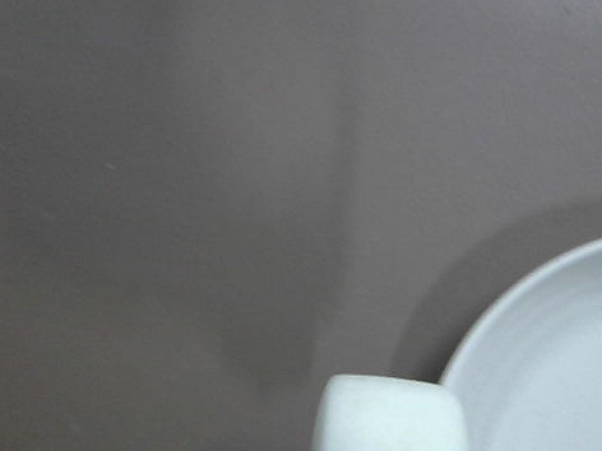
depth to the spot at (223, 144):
26.2 centimetres
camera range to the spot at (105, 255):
26.3 centimetres
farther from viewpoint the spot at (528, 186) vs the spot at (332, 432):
the spot at (528, 186)
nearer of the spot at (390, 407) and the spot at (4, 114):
the spot at (390, 407)
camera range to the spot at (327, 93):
26.1 centimetres
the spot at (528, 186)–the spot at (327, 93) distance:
9.7 centimetres
